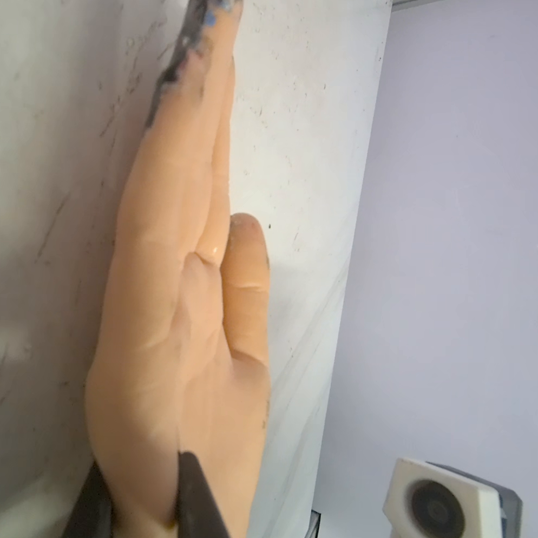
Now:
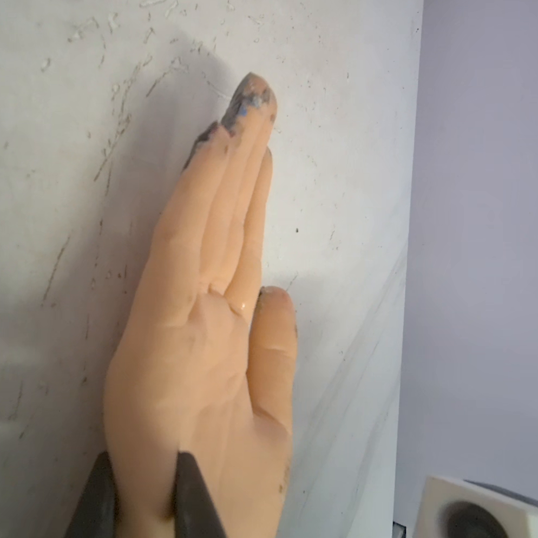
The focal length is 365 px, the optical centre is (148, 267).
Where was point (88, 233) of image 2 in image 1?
[89, 191]
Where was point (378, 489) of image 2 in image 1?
[304, 478]
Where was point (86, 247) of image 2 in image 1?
[85, 206]
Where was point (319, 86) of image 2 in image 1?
[301, 90]
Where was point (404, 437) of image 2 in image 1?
[328, 432]
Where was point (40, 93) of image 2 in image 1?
[58, 28]
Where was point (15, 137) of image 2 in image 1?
[27, 69]
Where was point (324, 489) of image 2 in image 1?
[264, 475]
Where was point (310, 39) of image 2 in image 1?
[299, 42]
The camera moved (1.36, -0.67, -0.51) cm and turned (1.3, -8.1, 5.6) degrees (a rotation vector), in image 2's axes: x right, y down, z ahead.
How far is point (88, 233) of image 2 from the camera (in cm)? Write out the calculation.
In image 1: (89, 191)
Lens distortion: small
With the camera's turn undone = (89, 191) rotated by (-1.3, 8.1, -5.6) degrees = (135, 204)
Disparity in x = 135 - 88 = 47 px
Pixels from centre = 135 - 148 = -13 px
Depth = (focal length * move right - pixels from centre * move ahead) / disparity = (365 * 1.36 - (-13) * (-0.51)) / 47 = (496.4 - 6.63) / 47 = 489.77 / 47 = 10.4 cm
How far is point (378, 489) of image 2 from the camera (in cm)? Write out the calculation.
In image 1: (304, 478)
Lens distortion: small, but non-square pixels can throw off triangulation
Estimated depth ~ 39.5 cm
